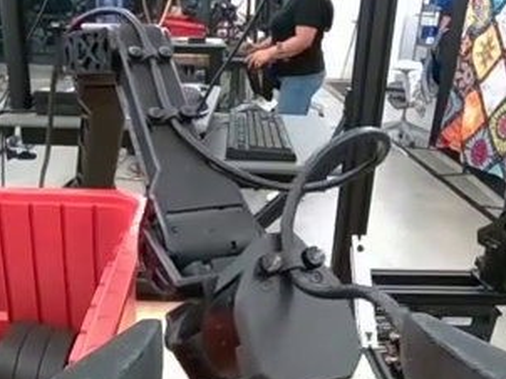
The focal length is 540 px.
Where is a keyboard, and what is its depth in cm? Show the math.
Pixel: (260, 141)
Opposite edges: (229, 135), (289, 137)
Apparent size = √((289 - 229)² + (137 - 135)²) = 60 px
True size ≈ 14.5 cm
Depth = focal length × true size / apparent size = 540 × 14.5 / 60 = 130.5 cm
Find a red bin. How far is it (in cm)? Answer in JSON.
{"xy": [2, 255], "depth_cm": 56.7}
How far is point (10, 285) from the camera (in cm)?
58.0
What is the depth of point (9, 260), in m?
0.569
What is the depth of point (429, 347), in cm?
9.2
